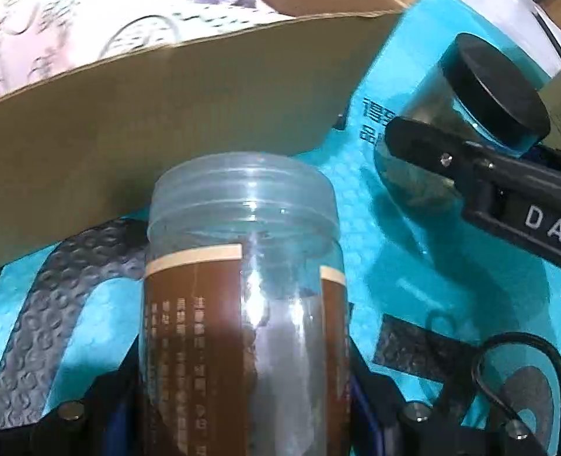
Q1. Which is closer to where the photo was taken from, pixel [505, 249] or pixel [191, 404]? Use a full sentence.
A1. Depth-wise, of pixel [505, 249] and pixel [191, 404], the nearer is pixel [191, 404].

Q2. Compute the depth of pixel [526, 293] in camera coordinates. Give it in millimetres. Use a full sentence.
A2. The picture puts pixel [526, 293] at a depth of 186 millimeters.

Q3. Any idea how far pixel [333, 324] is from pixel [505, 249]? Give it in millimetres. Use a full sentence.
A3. Going straight from pixel [333, 324] to pixel [505, 249] covers 162 millimeters.

